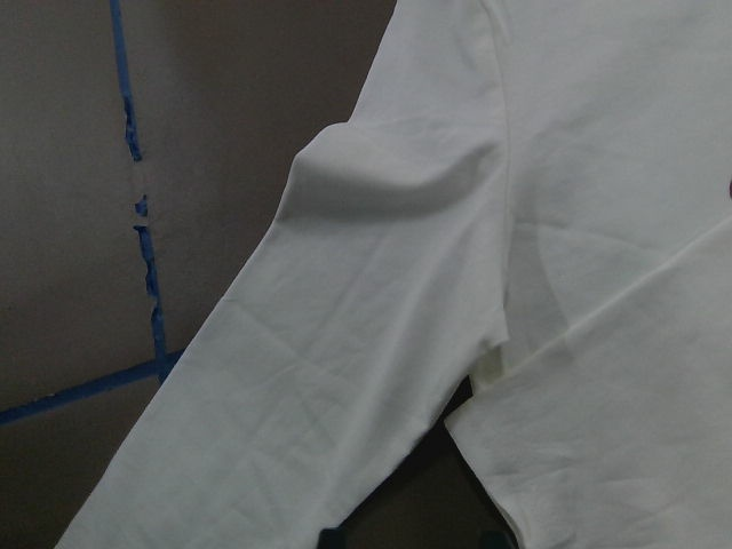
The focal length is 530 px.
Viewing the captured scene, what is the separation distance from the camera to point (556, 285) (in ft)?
0.802

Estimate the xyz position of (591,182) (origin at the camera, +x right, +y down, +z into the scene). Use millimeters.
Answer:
(104, -42, 245)

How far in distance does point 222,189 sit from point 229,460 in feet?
0.540

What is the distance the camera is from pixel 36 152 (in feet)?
1.367

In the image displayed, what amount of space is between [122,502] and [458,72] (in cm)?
32.4

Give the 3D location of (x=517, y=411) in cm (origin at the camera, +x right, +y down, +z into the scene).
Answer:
(6.8, 6.3, 24.1)

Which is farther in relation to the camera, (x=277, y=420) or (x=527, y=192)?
(x=277, y=420)

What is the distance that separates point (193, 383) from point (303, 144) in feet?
0.520

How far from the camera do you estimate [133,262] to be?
358 millimetres

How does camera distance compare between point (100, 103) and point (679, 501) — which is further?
point (100, 103)

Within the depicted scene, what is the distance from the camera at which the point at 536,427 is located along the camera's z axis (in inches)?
9.31

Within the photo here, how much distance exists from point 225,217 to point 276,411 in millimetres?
123

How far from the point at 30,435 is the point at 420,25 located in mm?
377

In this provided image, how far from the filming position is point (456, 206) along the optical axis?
27.1cm

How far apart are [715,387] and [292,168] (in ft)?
0.781

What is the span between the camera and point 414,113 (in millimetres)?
289

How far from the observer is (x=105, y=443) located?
34.3 centimetres

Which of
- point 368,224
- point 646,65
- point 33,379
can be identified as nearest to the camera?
point 646,65

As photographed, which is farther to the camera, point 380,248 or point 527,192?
point 380,248

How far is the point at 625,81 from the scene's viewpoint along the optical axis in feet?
0.806

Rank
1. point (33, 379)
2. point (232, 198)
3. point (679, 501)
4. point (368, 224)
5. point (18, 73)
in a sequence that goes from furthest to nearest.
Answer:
1. point (18, 73)
2. point (33, 379)
3. point (232, 198)
4. point (368, 224)
5. point (679, 501)

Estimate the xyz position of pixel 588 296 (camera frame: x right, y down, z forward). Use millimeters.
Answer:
(99, 11, 237)

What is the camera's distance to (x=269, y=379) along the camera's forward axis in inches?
11.83
